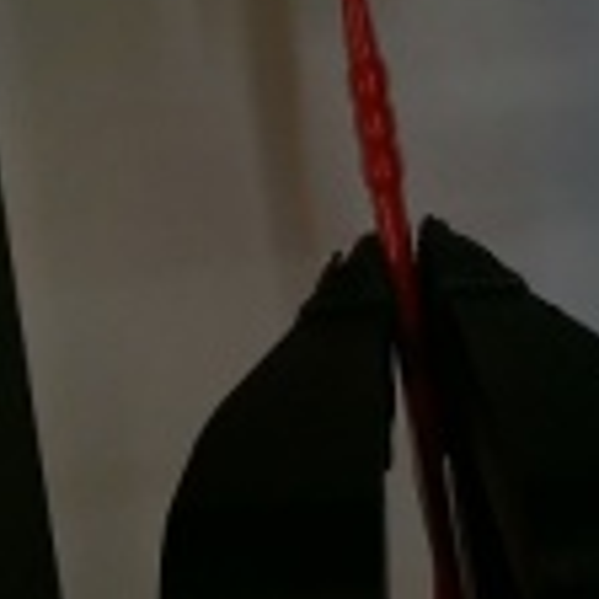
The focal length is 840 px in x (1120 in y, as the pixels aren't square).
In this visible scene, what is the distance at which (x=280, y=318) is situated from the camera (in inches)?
7.92

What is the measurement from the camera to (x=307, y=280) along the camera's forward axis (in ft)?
0.650

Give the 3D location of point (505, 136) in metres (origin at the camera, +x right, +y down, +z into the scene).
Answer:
(0.046, -0.027, 0.184)

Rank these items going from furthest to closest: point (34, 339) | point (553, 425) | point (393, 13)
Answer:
point (34, 339)
point (393, 13)
point (553, 425)

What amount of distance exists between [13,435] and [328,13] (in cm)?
11.2

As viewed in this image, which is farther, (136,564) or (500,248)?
(136,564)

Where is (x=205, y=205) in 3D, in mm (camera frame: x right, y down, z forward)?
(-22, -17, 200)

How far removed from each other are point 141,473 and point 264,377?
126mm

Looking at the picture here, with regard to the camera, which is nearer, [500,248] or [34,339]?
[500,248]

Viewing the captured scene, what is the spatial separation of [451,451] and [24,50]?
13.4 centimetres

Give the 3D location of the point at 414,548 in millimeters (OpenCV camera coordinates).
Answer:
(28, 45, 208)

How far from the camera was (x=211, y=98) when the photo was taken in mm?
195

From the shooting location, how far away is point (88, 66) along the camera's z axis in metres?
0.199

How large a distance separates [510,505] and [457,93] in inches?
4.56

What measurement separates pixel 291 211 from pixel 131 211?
0.039 meters

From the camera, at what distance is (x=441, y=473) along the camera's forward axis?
0.386ft

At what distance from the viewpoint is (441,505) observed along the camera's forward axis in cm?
11.6

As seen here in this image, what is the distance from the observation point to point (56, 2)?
19.8 cm

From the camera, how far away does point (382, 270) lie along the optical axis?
118 mm

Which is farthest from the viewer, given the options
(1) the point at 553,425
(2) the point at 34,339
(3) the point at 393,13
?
(2) the point at 34,339

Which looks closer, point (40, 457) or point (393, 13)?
point (393, 13)

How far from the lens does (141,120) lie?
19.9 centimetres

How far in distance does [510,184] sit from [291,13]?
0.190ft
